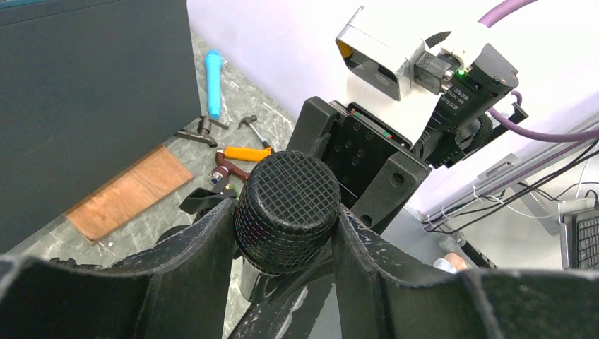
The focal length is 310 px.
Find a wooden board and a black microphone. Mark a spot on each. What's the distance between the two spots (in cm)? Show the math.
Wooden board: at (157, 174), depth ≈ 60.8 cm
Black microphone: at (289, 198), depth ≈ 12.2 cm
Offset across the image ≈ 28.0 cm
Depth offset = 60.8 − 12.2 = 48.6 cm
Straight-line distance = √(offset across the image² + depth offset²) = √(28.0² + 48.6²) = 56.1 cm
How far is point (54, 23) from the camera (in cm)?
38.0
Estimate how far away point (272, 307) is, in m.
0.578
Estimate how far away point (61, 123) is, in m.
0.431
